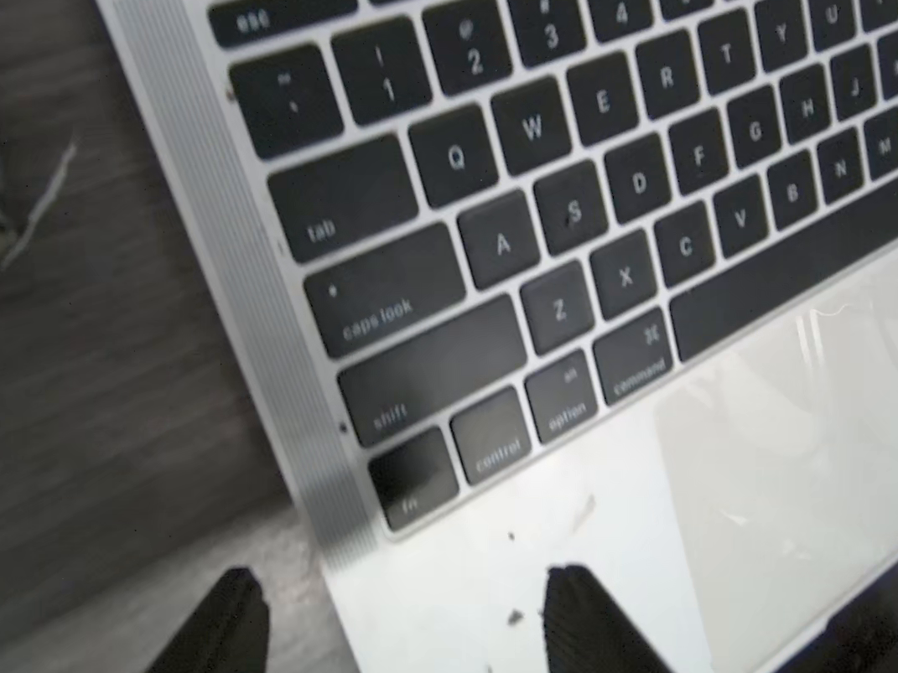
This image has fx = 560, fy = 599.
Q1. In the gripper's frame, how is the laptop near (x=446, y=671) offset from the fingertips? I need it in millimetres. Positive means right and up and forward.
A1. [11, -39, 12]

